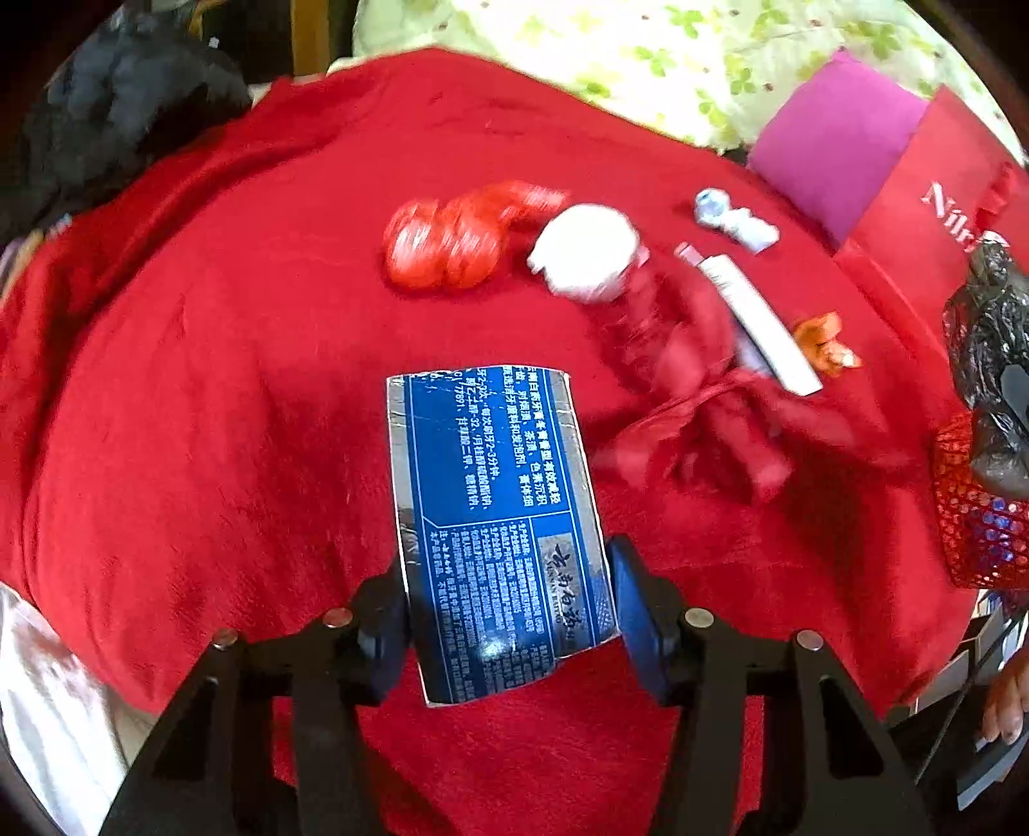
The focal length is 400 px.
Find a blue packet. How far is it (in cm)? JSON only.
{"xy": [496, 515], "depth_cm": 9.2}
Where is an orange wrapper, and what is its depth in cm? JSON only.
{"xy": [824, 341], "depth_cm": 19.5}
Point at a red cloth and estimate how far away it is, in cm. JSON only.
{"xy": [193, 386], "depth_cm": 15.7}
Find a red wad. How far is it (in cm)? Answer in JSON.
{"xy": [444, 248], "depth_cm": 17.9}
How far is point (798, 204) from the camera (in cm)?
41.3
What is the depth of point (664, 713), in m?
0.113
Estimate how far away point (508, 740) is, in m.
0.107
